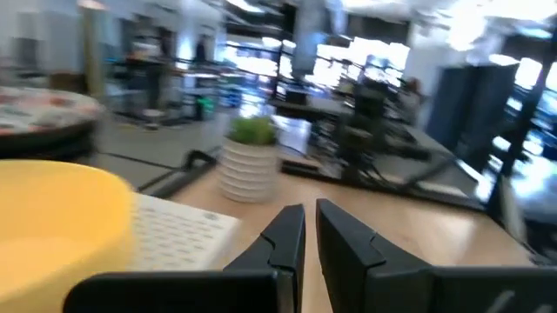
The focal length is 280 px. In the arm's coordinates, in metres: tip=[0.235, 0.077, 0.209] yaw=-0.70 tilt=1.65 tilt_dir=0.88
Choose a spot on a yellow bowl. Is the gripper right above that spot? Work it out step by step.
Yellow bowl: pixel (66, 201)
Going straight down, the gripper lands: below the image
Error right in the image ≈ -0.127 m
Error up in the image ≈ 0.044 m
Image right, in the arm's axes = (cos(yaw), sin(yaw)) = (cos(-0.70), sin(-0.70)) = (0.765, -0.644)
Image up, in the arm's axes = (-sin(yaw), cos(yaw)) = (0.644, 0.765)
Move = error right × image right + error up × image up = -0.127 × (0.765, -0.644) + 0.044 × (0.644, 0.765) = (-0.069, 0.115) m
Goal = tip + move = (0.235, 0.077) + (-0.069, 0.115) = (0.166, 0.192) m
Distance to move = √((-0.069)² + 0.115²) = 0.134 m
Lined up (within 0.02 m)? 0.134 ≥ 0.02, so no
